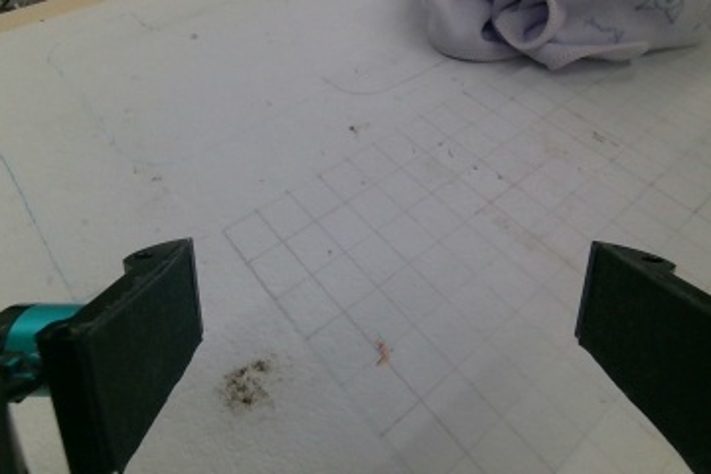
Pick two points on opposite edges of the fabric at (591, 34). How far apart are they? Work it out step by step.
Real size ≈ 20.4 cm
Edge pixels: (429, 34), (706, 34)
Size in pixels = 706 − 429 = 277 px
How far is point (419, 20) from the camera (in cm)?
33.3
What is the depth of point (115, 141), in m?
0.247
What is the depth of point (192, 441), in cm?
15.2
